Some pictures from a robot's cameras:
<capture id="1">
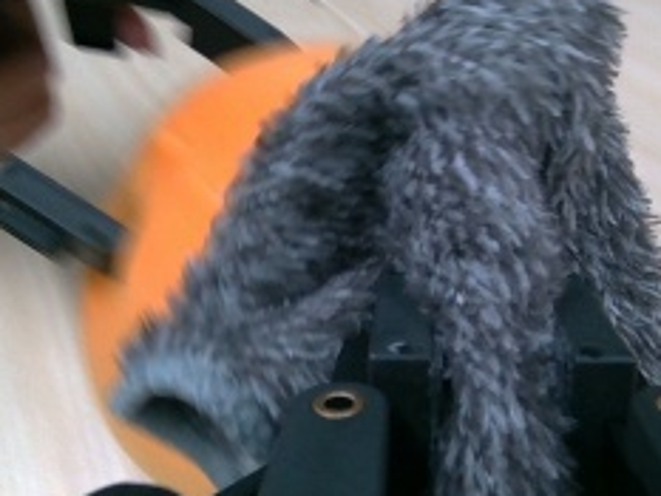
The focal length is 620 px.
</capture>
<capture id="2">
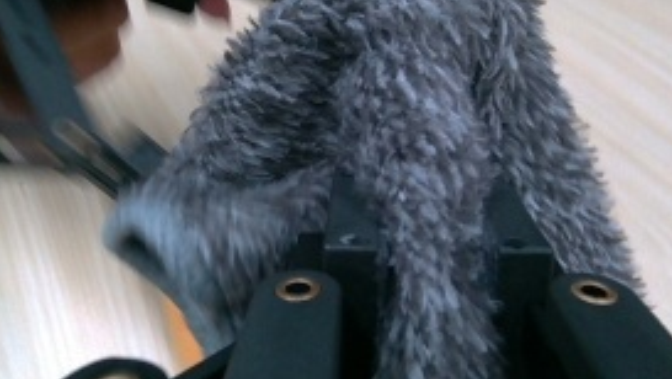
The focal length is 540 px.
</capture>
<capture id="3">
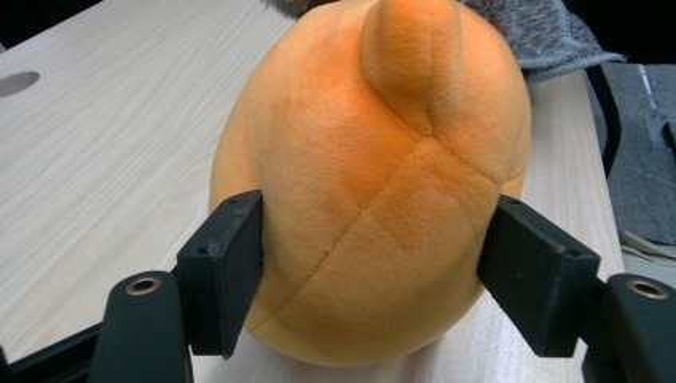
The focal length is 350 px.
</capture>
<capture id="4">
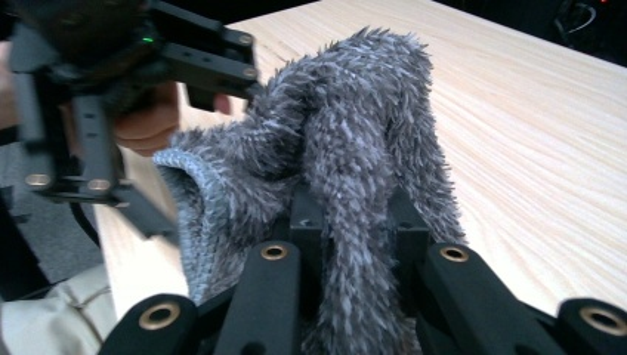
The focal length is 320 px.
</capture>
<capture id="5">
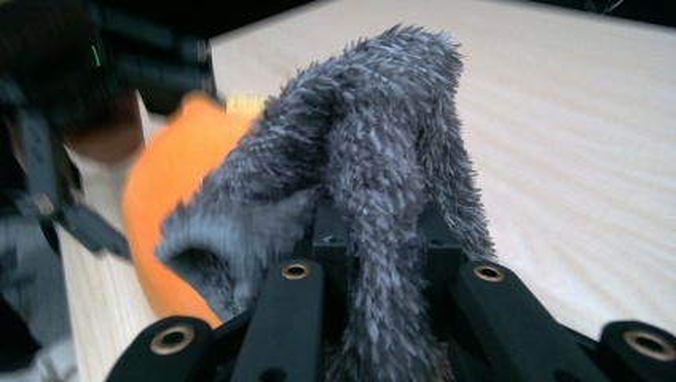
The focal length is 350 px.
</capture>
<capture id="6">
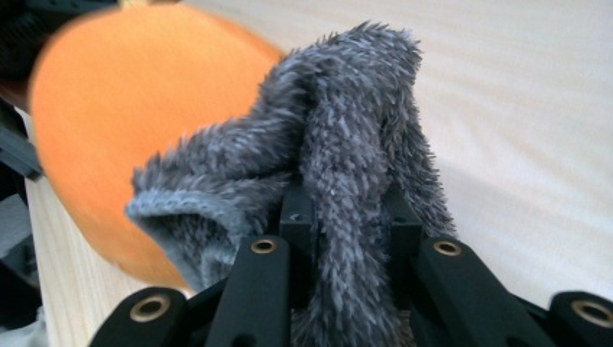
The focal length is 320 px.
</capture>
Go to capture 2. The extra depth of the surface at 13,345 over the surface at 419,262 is 117 millimeters.
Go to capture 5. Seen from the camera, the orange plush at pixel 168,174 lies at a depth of 119 millimeters.
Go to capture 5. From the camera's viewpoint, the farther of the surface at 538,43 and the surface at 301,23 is the surface at 301,23.
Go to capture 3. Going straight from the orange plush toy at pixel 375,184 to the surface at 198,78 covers 297 millimeters.
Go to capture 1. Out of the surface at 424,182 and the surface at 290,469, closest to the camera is the surface at 290,469.
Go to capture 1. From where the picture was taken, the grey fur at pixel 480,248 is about 79 millimeters away.
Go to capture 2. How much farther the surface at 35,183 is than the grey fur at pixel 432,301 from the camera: 168 millimeters.
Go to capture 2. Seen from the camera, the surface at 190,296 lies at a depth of 98 millimeters.
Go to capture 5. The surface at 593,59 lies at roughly 351 millimeters from the camera.
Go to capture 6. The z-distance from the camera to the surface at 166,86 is 115 millimeters.
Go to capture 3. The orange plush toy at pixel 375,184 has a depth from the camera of 77 millimeters.
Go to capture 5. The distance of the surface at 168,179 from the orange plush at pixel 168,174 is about 2 millimeters.
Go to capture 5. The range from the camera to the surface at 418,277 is 75 millimeters.
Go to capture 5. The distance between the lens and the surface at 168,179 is 118 millimeters.
